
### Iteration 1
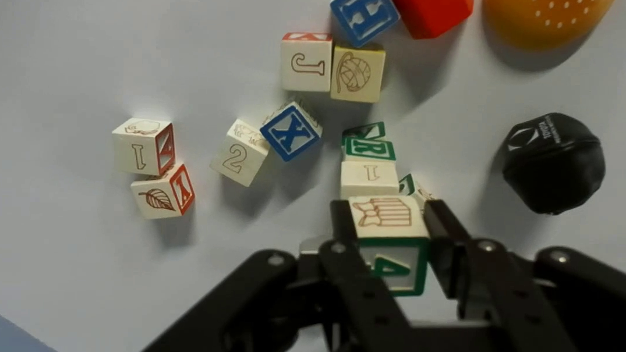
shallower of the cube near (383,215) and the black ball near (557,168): The cube
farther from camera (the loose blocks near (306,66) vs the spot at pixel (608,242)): The spot at pixel (608,242)
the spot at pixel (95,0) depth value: 27.7 cm
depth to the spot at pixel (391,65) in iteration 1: 27.8 cm

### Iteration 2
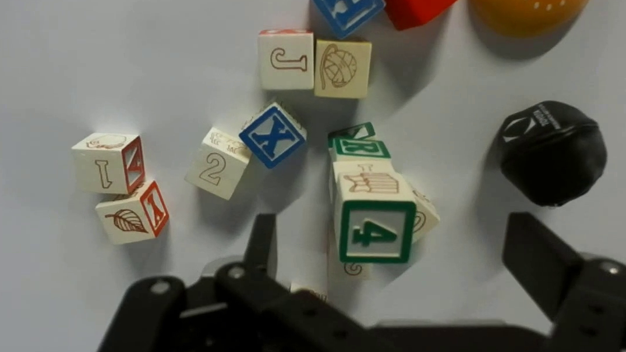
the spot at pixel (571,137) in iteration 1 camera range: 24.7 cm
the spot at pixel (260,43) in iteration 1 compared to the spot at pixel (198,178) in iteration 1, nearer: The spot at pixel (260,43) in iteration 1
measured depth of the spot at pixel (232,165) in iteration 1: 28.7 cm
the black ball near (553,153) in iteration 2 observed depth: 23.8 cm
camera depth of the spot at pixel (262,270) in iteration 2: 12.3 cm
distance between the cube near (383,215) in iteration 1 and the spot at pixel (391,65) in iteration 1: 14.5 cm
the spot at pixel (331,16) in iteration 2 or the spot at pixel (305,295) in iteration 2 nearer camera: The spot at pixel (305,295) in iteration 2
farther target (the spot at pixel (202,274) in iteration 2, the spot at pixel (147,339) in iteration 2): The spot at pixel (202,274) in iteration 2
